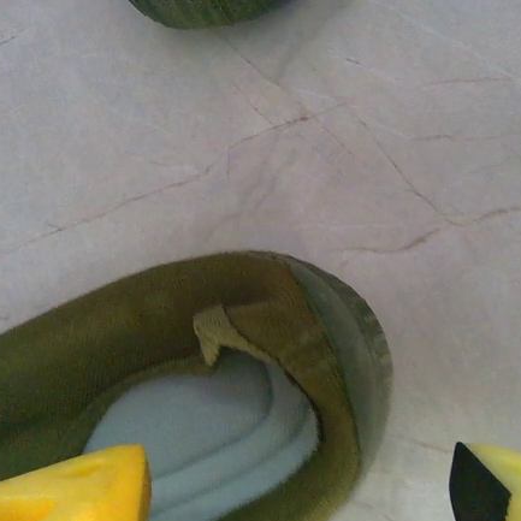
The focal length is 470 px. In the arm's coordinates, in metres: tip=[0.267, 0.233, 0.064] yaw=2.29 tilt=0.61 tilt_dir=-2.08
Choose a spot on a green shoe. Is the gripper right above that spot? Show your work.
Green shoe: pixel (238, 363)
Where the gripper would land: (339, 424)
Gap right in the image ≈ -0.027 m
Gap up in the image ≈ 0.019 m
Image right, in the arm's axes = (cos(yaw), sin(yaw)) = (cos(2.29), sin(2.29)) = (-0.659, 0.752)
Image up, in the arm's axes = (-sin(yaw), cos(yaw)) = (-0.752, -0.659)
Move = gap right × image right + gap up × image up = -0.027 × (-0.659, 0.752) + 0.019 × (-0.752, -0.659) = (0.004, -0.033) m
Goal = tip + move = (0.267, 0.233) + (0.004, -0.033) = (0.271, 0.200) m
Distance to move = √(0.004² + (-0.033)²) = 0.033 m
Lined up (within 0.02 m)? 0.033 ≥ 0.02, so no
